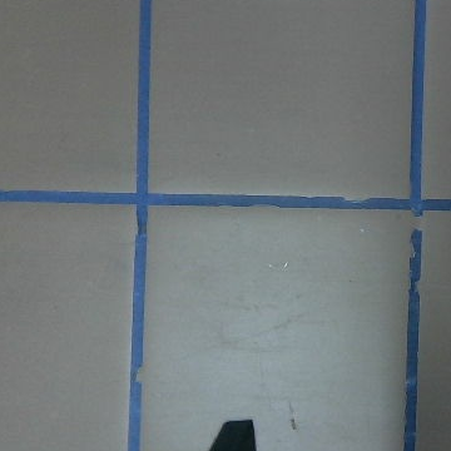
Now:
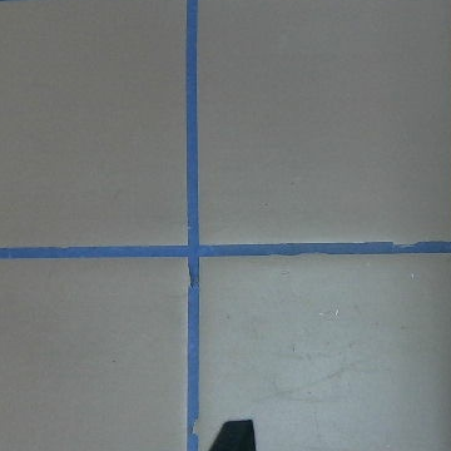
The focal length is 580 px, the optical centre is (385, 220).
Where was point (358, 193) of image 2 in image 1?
[312, 147]
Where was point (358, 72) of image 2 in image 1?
[316, 25]
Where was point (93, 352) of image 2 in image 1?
[34, 298]
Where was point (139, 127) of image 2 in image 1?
[87, 69]
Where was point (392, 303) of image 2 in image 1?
[341, 257]
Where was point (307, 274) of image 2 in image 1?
[257, 226]
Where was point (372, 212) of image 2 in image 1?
[325, 167]
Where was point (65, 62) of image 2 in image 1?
out of view
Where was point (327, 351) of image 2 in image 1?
[275, 302]
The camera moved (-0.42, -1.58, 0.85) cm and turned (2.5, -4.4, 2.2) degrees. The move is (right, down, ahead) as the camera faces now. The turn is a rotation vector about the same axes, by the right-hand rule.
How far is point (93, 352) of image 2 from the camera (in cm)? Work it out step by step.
In image 1: (34, 298)
Lens distortion: small
Without the rotation = (34, 298) rotated by (-2.5, 4.4, -2.2) degrees = (94, 332)
Shift in y = 332 - 352 = -20 px
Pixels from centre = 332 - 220 = 112 px
Depth = (focal length * move down - pixels from centre * move ahead) / shift = (580 * (-1.58) - 112 * 0.85) / (-20) = (-916.4 - 95.2) / (-20) = -1011.6 / (-20) = 50.6 cm
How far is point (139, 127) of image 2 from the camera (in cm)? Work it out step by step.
In image 1: (87, 69)
Lens distortion: small
Without the rotation = (87, 69) rotated by (-2.5, 4.4, -2.2) degrees = (139, 111)
Shift in y = 111 - 127 = -16 px
Pixels from centre = 111 - 220 = -109 px
Depth = (focal length * move down - pixels from centre * move ahead) / shift = (580 * (-1.58) - (-109) * 0.85) / (-16) = (-916.4 - (-92.65)) / (-16) = -823.75 / (-16) = 51.5 cm
